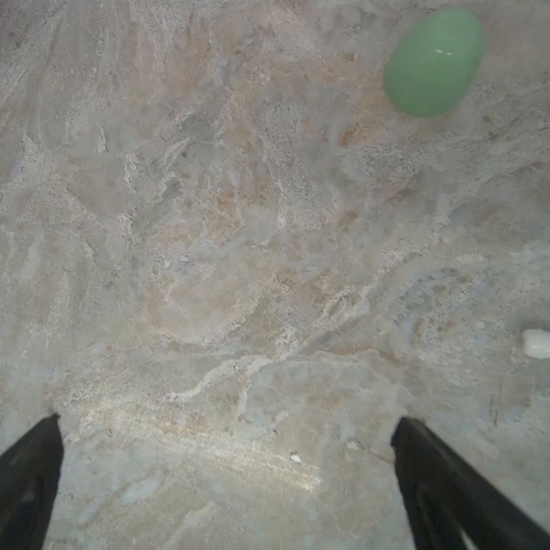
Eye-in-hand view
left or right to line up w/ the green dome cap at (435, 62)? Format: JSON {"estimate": "right"}
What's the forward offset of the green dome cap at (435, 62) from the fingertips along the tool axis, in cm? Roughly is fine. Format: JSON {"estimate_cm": 19}
